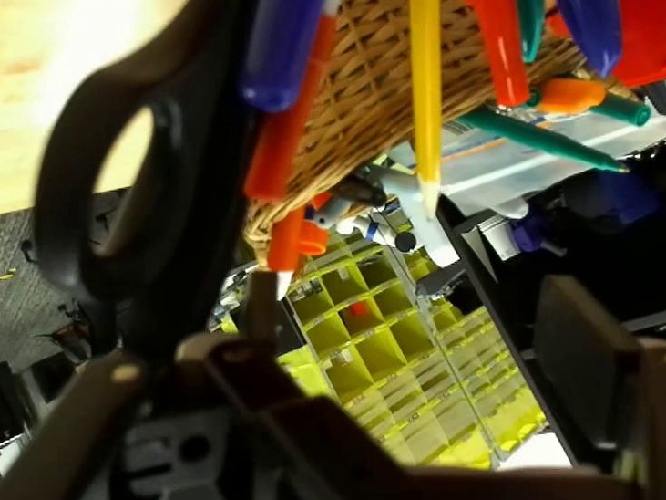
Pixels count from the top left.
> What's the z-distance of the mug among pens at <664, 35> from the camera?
about 58.5 cm
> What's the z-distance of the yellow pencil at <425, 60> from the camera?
about 15.5 cm
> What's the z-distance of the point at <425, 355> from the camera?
about 423.6 cm
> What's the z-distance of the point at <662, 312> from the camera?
about 162.1 cm
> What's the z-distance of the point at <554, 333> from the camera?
about 15.9 cm
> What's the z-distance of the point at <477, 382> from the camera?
about 433.0 cm
